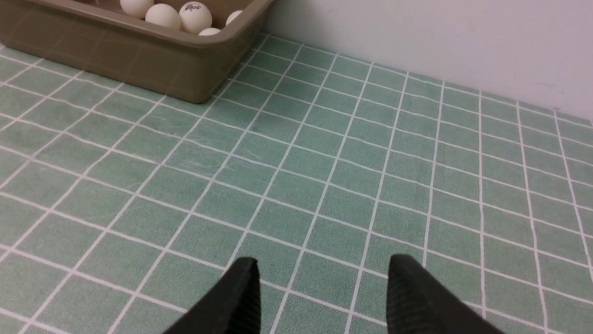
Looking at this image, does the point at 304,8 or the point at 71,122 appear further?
the point at 304,8

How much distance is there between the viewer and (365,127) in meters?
0.48

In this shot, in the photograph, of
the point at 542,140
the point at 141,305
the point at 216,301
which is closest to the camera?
the point at 216,301

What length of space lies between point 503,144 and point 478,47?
0.431 ft

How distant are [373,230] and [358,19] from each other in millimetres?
306

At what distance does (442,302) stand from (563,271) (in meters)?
0.34

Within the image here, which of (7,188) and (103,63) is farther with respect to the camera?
(103,63)

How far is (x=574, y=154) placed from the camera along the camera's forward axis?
488 millimetres

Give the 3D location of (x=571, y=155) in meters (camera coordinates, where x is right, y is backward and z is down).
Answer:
(0.309, -0.487, -0.013)

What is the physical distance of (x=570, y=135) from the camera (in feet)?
1.69

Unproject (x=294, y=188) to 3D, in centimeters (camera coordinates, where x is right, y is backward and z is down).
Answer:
(-0.2, -39.8, 2.0)

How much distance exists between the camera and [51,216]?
34.9 centimetres

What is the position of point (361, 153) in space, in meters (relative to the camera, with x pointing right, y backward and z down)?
(0.066, -0.444, -0.014)

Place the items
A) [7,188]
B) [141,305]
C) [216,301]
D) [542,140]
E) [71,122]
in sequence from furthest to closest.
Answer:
[542,140]
[71,122]
[7,188]
[141,305]
[216,301]

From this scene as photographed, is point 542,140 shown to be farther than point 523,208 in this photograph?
Yes

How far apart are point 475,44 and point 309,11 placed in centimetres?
21.2

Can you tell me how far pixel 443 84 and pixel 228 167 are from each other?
0.32 metres

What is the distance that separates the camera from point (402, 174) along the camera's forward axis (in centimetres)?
42.8

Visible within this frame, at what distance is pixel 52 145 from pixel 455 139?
1.325 ft

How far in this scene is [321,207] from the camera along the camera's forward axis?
384mm

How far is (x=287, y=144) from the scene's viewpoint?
1.452ft

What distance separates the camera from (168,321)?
0.969ft

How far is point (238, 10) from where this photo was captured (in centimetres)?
57.5
